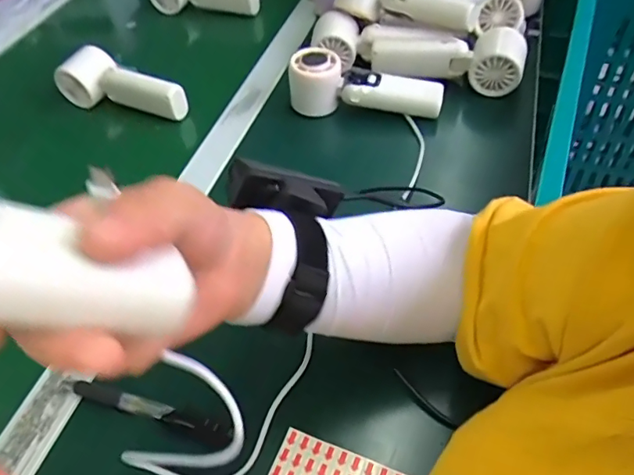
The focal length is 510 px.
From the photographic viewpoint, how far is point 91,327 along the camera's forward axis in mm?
161

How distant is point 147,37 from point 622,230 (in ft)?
2.784

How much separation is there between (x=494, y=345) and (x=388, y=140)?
1.079 ft

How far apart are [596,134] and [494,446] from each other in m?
0.678

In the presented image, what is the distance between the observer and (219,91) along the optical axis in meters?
0.895

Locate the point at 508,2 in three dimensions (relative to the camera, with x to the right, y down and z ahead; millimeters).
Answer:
(208, -255, 561)

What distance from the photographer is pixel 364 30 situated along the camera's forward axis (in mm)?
620

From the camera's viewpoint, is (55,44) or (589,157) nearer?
(589,157)

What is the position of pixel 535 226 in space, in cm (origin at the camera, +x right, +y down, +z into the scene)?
(11.9, -0.6, 28.0)

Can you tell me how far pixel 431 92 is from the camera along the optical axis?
0.551m

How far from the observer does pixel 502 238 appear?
0.292 metres

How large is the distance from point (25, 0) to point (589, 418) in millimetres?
967

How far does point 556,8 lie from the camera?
2.209ft

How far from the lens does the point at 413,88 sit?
1.794ft

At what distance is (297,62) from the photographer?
21.72 inches

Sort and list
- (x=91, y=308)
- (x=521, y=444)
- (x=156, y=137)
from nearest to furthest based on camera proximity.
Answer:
1. (x=91, y=308)
2. (x=521, y=444)
3. (x=156, y=137)

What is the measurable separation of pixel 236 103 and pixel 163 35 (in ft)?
1.143

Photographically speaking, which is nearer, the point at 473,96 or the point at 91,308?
the point at 91,308

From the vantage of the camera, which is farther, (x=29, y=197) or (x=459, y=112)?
(x=29, y=197)

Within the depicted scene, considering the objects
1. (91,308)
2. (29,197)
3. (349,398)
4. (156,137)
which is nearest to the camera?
(91,308)

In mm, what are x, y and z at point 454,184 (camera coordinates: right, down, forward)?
(161, -62, 603)

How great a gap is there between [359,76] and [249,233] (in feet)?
1.188

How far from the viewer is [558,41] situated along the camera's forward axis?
703 mm
